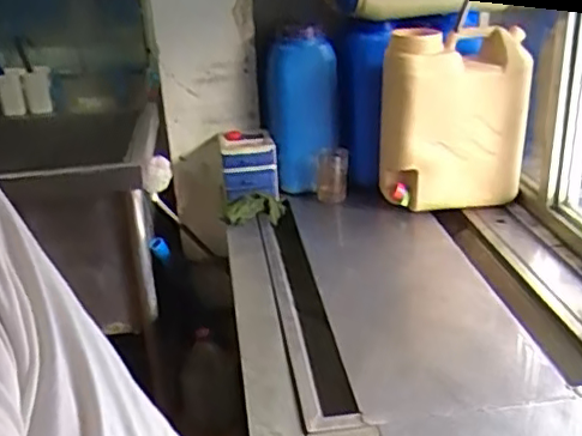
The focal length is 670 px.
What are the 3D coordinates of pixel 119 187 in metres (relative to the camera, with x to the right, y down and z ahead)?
(-0.339, -0.060, 1.325)

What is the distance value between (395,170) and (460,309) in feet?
1.269

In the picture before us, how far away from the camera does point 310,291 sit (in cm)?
128.5

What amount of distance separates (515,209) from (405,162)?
30.1 centimetres

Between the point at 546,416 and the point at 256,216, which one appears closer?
the point at 546,416

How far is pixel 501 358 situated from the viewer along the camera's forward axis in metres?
1.092

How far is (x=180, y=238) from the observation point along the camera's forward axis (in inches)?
70.56

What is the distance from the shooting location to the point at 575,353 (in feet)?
3.824

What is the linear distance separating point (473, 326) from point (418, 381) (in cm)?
16.3

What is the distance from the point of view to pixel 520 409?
97.4cm

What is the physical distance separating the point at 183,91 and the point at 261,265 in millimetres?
564

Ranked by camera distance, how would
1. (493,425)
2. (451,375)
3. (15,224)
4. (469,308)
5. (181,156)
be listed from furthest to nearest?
(181,156)
(469,308)
(451,375)
(493,425)
(15,224)

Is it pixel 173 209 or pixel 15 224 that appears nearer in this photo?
pixel 15 224

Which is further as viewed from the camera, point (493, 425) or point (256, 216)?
point (256, 216)

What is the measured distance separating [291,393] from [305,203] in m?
0.747

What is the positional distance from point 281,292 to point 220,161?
49.6 cm

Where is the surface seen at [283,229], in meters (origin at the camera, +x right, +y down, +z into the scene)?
(-0.016, 0.026, 1.530)

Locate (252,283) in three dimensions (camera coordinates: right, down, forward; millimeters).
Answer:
(-73, 125, 1283)

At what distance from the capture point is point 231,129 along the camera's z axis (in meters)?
1.739

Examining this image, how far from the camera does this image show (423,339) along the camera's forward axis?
1.224m

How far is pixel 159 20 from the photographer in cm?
165.3

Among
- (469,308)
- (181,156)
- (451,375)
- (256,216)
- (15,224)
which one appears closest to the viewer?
(15,224)

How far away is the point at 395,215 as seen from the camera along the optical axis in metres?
1.560
